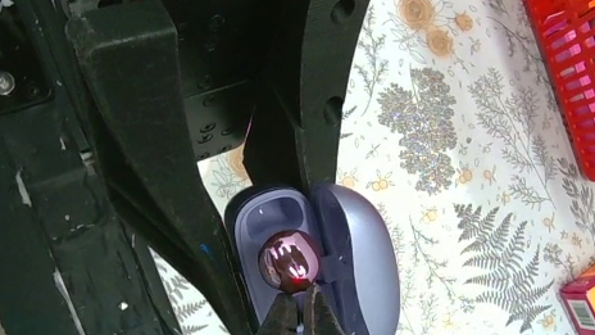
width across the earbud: 0.7 in
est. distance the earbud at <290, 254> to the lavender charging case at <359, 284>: 1.0 in
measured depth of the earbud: 5.6 in
